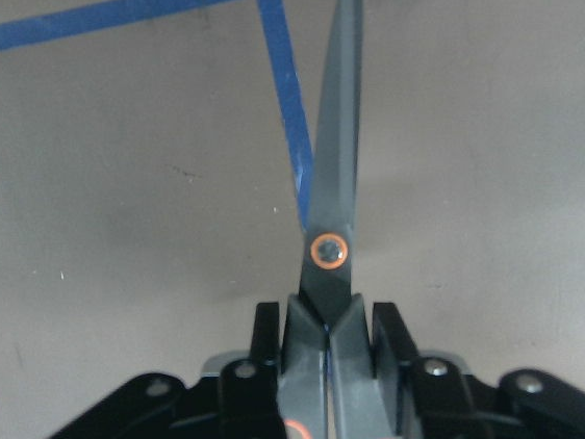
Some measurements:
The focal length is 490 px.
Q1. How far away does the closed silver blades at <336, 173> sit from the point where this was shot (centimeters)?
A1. Approximately 13.9 centimeters.

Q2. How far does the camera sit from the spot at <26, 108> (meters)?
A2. Estimated at 0.204 meters.

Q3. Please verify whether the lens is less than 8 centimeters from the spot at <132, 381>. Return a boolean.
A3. false

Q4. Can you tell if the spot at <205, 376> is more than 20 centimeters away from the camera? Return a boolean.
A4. false

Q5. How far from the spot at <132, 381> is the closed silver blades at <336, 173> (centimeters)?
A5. approx 7.5 centimeters

